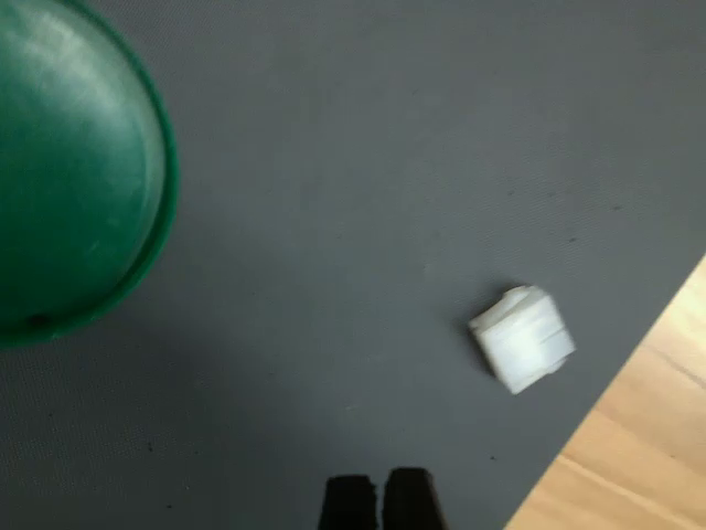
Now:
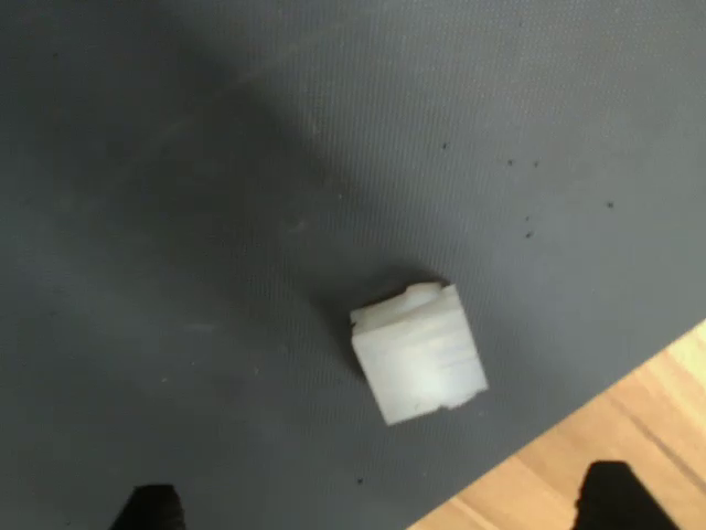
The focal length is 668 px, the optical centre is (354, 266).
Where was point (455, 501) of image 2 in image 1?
[560, 459]
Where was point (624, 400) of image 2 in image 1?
[657, 345]
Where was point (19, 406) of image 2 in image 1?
[246, 451]
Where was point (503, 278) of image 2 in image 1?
[562, 275]
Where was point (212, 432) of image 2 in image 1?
[383, 439]
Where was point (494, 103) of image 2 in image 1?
[535, 160]
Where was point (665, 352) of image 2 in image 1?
[675, 304]
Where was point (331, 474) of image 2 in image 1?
[470, 454]
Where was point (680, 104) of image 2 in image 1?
[644, 137]
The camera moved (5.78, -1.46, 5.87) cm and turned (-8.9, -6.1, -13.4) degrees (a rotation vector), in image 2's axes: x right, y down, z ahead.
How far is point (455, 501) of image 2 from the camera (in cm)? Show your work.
In image 1: (560, 459)
Lens distortion: small
With the camera's turn undone = (560, 459) rotated by (8.9, 6.1, 13.4) degrees = (592, 406)
Disparity in x = 592 - 455 = 137 px
Pixels from centre = 592 - 354 = 238 px
Depth = (focal length · move right - pixels from centre · move ahead) / disparity = (668 · 5.78 - 238 · 5.87) / 137 = (3861.04 - 1397.06) / 137 = 2463.98 / 137 = 18.0 cm
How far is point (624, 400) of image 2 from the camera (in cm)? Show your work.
In image 1: (657, 345)
Lens distortion: small
With the camera's turn undone = (657, 345) rotated by (8.9, 6.1, 13.4) degrees = (726, 322)
Disparity in x = 726 - 624 = 102 px
Pixels from centre = 726 - 354 = 372 px
Depth = (focal length · move right - pixels from centre · move ahead) / disparity = (668 · 5.78 - 372 · 5.87) / 102 = (3861.04 - 2183.64) / 102 = 1677.4 / 102 = 16.4 cm
